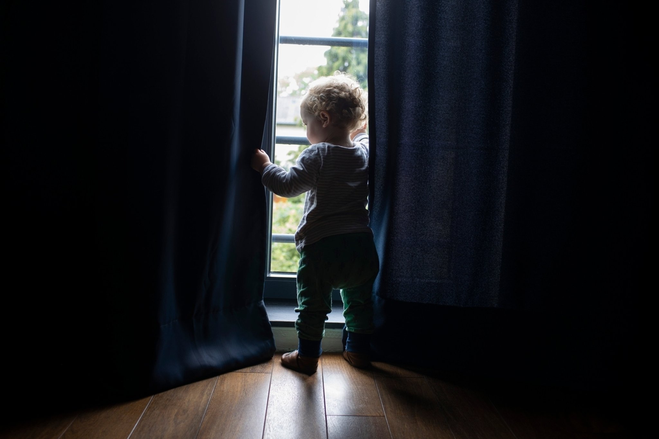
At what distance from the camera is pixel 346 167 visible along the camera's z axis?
140 centimetres

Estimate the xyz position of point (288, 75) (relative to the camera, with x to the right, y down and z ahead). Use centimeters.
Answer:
(-14, -51, 165)

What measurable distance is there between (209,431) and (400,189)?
2.73 feet

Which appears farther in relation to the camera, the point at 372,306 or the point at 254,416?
the point at 372,306

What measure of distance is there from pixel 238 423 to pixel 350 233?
597 millimetres

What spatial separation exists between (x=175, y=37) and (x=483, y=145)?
92 cm

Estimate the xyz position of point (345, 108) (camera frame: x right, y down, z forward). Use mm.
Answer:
(46, -330, 1384)

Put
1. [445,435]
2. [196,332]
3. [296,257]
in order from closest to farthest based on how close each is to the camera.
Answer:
[445,435] < [196,332] < [296,257]

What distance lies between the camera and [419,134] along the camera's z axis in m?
1.40

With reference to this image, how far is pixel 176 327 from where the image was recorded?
4.35 feet

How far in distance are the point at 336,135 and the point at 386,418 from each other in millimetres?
803

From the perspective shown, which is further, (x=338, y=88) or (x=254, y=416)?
(x=338, y=88)

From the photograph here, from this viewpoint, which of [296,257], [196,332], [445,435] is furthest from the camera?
[296,257]

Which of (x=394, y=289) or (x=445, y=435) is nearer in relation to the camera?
(x=445, y=435)

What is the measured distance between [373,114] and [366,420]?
85cm

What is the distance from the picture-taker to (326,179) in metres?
1.38

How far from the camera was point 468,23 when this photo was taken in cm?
137

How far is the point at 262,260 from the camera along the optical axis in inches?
58.6

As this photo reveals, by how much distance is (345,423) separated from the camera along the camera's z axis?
115cm

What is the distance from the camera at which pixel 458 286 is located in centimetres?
144

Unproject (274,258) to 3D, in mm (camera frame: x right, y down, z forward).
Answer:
(-212, 148, 1793)

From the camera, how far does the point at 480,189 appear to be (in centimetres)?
141

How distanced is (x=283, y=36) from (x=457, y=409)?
1.30 metres
